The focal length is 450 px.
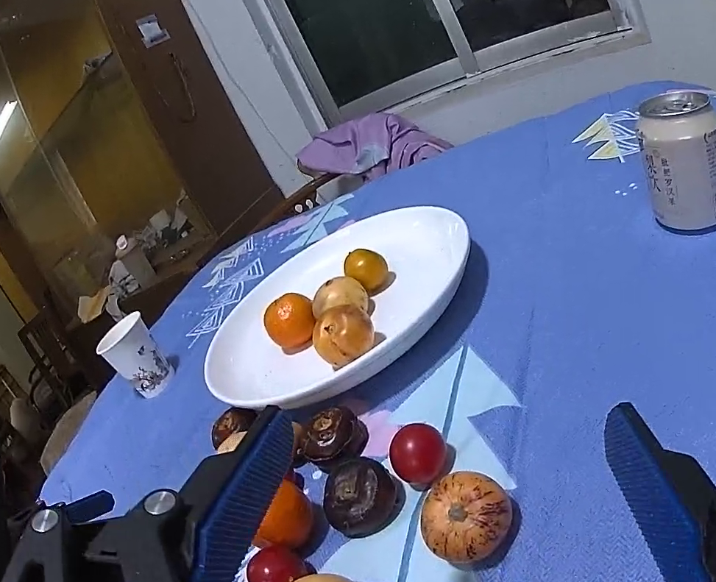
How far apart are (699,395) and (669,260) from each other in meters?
0.12

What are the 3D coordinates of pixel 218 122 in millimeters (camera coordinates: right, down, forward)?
(-502, -570, 1449)

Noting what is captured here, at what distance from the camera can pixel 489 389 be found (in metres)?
0.25

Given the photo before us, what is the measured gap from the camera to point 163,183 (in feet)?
4.47

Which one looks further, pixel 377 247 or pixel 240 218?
pixel 240 218

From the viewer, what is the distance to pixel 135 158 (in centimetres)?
135.4

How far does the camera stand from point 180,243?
5.108ft

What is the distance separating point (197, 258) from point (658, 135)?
4.097 feet

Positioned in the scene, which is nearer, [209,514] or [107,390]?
[209,514]

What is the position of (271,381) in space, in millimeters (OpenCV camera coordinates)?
(-73, 73, 364)

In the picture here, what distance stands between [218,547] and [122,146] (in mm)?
1592

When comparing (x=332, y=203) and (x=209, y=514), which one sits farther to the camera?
(x=332, y=203)

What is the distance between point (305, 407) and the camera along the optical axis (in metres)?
0.32

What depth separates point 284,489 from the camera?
0.711ft

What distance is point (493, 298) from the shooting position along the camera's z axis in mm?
317

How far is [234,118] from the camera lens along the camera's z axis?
1.52 meters

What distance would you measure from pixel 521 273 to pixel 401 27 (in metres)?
1.36

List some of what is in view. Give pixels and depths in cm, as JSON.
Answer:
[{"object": "white plate", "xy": [434, 243], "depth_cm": 40.3}, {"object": "red tomato", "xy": [417, 451], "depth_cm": 21.0}, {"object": "drink can", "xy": [686, 162], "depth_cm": 22.4}, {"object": "striped orange fruit", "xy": [465, 517], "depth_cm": 16.2}]
